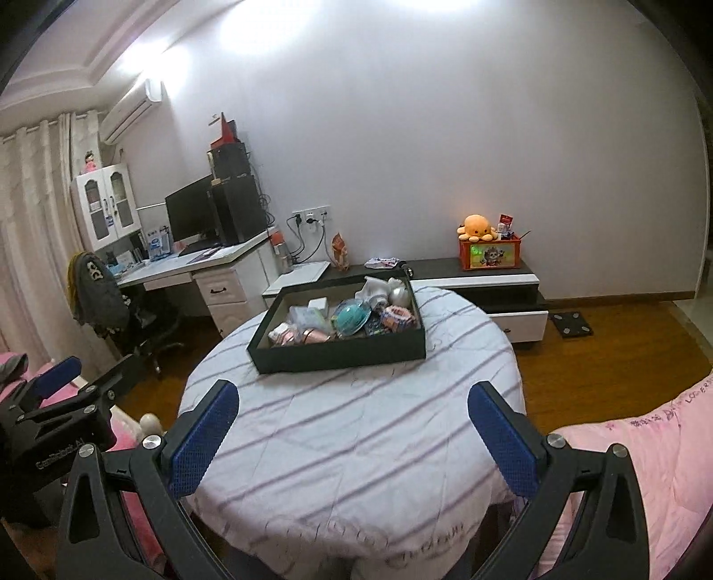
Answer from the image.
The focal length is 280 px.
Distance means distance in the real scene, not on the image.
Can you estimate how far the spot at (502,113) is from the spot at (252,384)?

approx. 167.9 cm

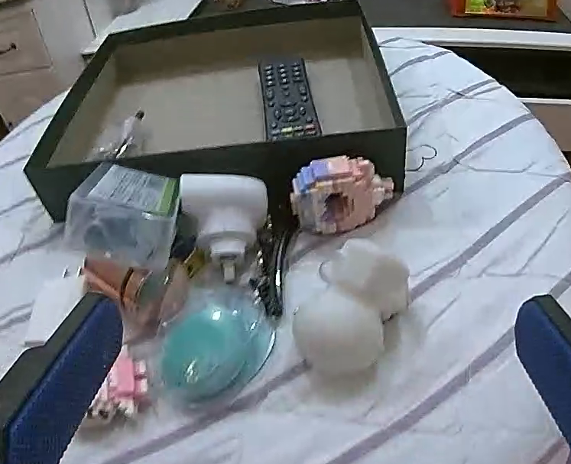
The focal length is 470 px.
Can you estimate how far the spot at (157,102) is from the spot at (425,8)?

approx. 109.1 cm

